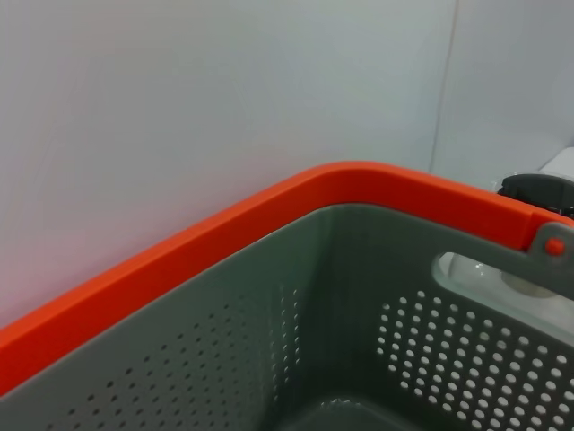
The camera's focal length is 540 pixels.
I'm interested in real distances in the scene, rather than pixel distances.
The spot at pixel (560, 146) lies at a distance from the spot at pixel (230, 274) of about 59.2 centimetres.
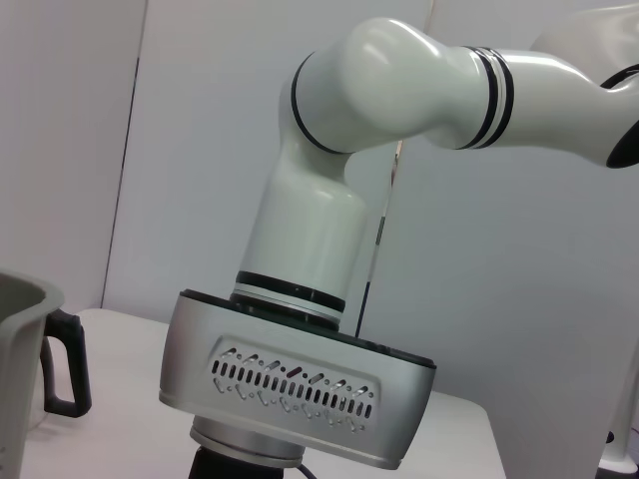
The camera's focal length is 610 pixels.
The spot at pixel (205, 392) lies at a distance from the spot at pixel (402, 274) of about 61.9 centimetres.
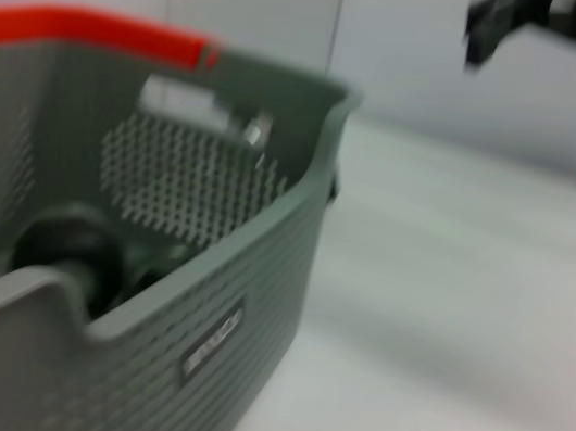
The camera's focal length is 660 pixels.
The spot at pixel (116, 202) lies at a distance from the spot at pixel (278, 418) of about 22.8 centimetres.
